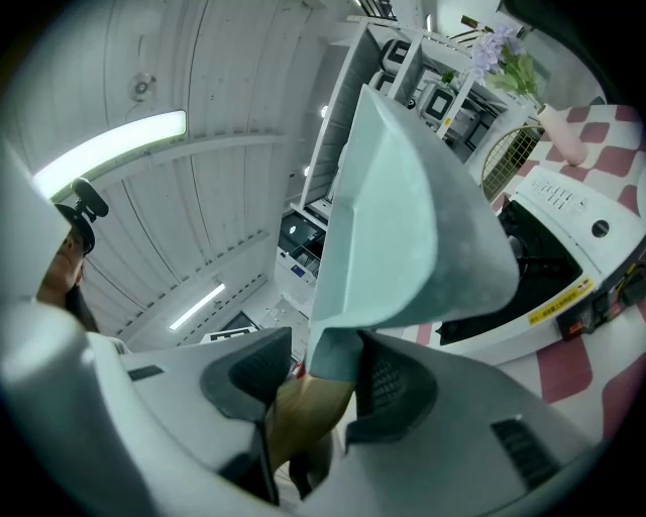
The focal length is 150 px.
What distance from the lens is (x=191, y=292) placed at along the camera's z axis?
2.206 metres

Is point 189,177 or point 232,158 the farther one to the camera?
point 232,158

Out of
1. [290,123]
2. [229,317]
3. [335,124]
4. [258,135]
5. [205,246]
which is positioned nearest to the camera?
[335,124]

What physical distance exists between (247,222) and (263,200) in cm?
49.7

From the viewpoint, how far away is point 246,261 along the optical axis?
3254mm

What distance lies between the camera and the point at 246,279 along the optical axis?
3.794m

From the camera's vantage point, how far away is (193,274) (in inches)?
82.84

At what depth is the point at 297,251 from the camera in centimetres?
562.6

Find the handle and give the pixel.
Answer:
[302, 414]

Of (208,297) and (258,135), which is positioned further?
(208,297)

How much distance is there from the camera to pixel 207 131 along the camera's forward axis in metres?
1.076

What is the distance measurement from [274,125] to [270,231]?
2.044 metres

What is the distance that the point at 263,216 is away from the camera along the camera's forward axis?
287.0 centimetres

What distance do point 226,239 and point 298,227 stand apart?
3897mm

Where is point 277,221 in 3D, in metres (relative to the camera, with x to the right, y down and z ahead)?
(-0.931, -0.715, 2.998)

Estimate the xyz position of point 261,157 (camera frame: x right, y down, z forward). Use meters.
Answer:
(-0.881, -1.440, 1.905)

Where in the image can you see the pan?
(404, 221)

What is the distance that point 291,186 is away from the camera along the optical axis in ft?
14.895

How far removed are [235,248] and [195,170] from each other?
1.670 metres
